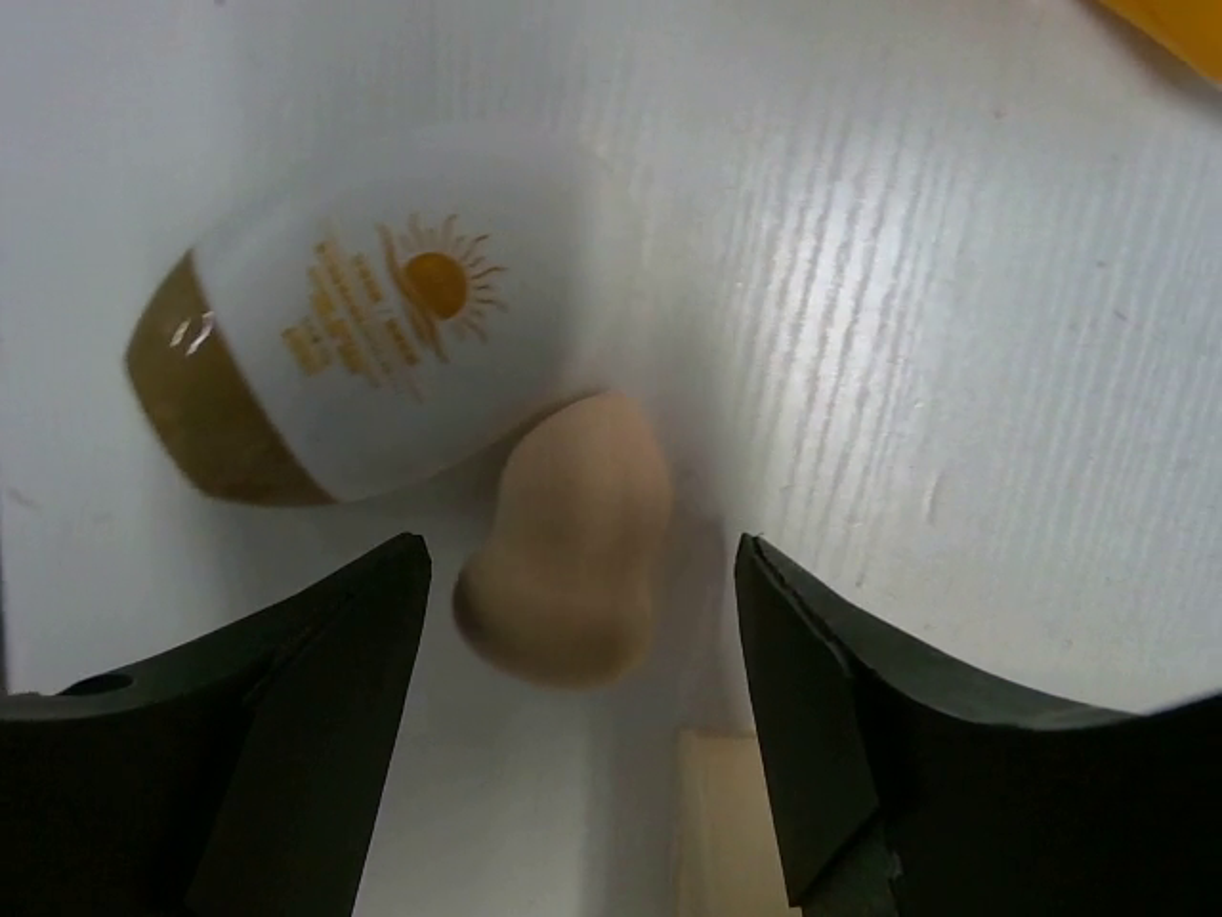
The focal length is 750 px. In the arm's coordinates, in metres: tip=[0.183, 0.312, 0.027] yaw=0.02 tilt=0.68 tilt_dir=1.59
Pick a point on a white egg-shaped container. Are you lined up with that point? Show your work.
White egg-shaped container: pixel (335, 352)
Where the gripper would land if lowered vertically: (579, 552)
Gap right in the picture ≈ -0.042 m
Gap up in the picture ≈ 0.040 m
Picture right, in the arm's axes = (cos(yaw), sin(yaw)) = (cos(0.02), sin(0.02)) = (1.000, 0.020)
Picture up, in the arm's axes = (-sin(yaw), cos(yaw)) = (-0.020, 1.000)
Move = gap right × picture right + gap up × picture up = -0.042 × (1.000, 0.020) + 0.040 × (-0.020, 1.000) = (-0.043, 0.039) m
Target = tip + move = (0.183, 0.312) + (-0.043, 0.039) = (0.140, 0.351) m
Distance to move = √((-0.043)² + 0.039²) = 0.058 m
Lined up (within 0.02 m)? 0.058 ≥ 0.02, so no
